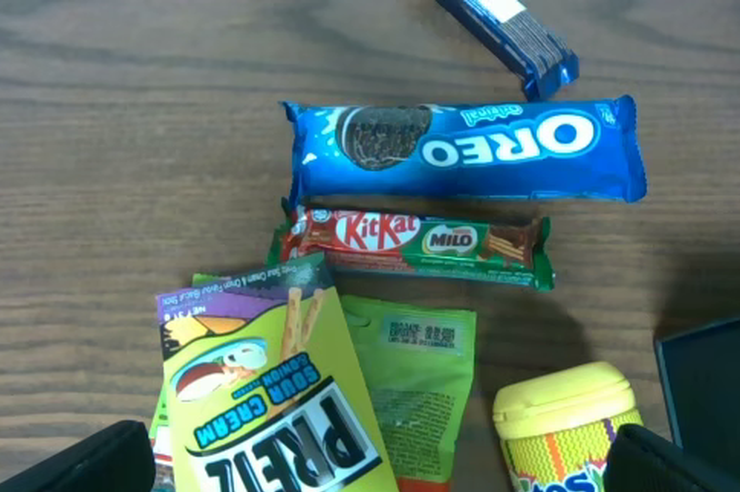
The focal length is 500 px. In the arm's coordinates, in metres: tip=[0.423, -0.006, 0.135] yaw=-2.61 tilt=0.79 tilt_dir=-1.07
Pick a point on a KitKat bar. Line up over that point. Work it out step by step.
KitKat bar: pixel (369, 242)
Going straight down, the gripper lands at: (365, 449)
Offset right in the picture ≈ 0.000 m
Offset up in the picture ≈ 0.095 m
Picture right, in the arm's axes = (cos(yaw), sin(yaw)) = (cos(-2.61), sin(-2.61)) = (-0.862, -0.507)
Picture up, in the arm's axes = (-sin(yaw), cos(yaw)) = (0.507, -0.862)
Move = offset right · picture right + offset up · picture up = 0.000 · (-0.862, -0.507) + 0.095 · (0.507, -0.862) = (0.048, -0.082) m
Target = tip + move = (0.423, -0.006) + (0.048, -0.082) = (0.471, -0.088) m
Length of the move = √(0.048² + (-0.082)²) = 0.095 m
Lined up before the move (within 0.02 m)? 0.095 ≥ 0.02, so no
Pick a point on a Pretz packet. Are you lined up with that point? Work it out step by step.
Pretz packet: pixel (285, 480)
Going straight down, the gripper lands at: (365, 449)
Offset right in the picture ≈ -0.030 m
Offset up in the picture ≈ -0.011 m
Picture right, in the arm's axes = (cos(yaw), sin(yaw)) = (cos(-2.61), sin(-2.61)) = (-0.862, -0.507)
Picture up, in the arm's axes = (-sin(yaw), cos(yaw)) = (0.507, -0.862)
Move = offset right · picture right + offset up · picture up = -0.030 · (-0.862, -0.507) + (-0.011) · (0.507, -0.862) = (0.020, 0.025) m
Target = tip + move = (0.423, -0.006) + (0.020, 0.025) = (0.443, 0.019) m
Length of the move = √(0.020² + 0.025²) = 0.032 m
Lined up (within 0.02 m)? 0.032 ≥ 0.02, so no
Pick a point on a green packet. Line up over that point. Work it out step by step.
Green packet: pixel (413, 341)
Going straight down, the gripper lands at: (365, 449)
Offset right in the picture ≈ 0.023 m
Offset up in the picture ≈ 0.050 m
Picture right, in the arm's axes = (cos(yaw), sin(yaw)) = (cos(-2.61), sin(-2.61)) = (-0.862, -0.507)
Picture up, in the arm's axes = (-sin(yaw), cos(yaw)) = (0.507, -0.862)
Move = offset right · picture right + offset up · picture up = 0.023 · (-0.862, -0.507) + 0.050 · (0.507, -0.862) = (0.006, -0.055) m
Target = tip + move = (0.423, -0.006) + (0.006, -0.055) = (0.429, -0.061) m
Length of the move = √(0.006² + (-0.055)²) = 0.055 m
Lined up before the move (within 0.02 m)? 0.055 ≥ 0.02, so no
